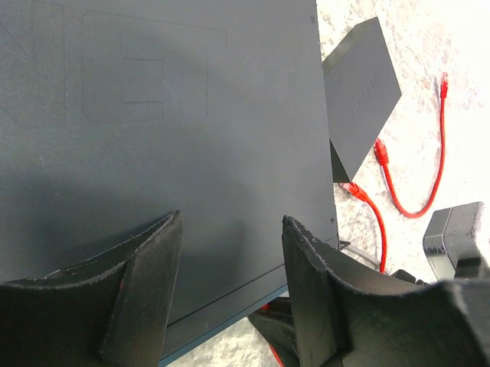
is the robot hand on the right or left of the red plug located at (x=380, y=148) in this shot?
Answer: Left
For the red plug located at (x=380, y=148) to reach the location of the small black box located at (x=363, y=93), what distances along the camera's left/right, up/down and forward/back are needed? (Unit: cm)
Answer: Left 4.6 centimetres, up 4.8 centimetres and back 6.4 centimetres
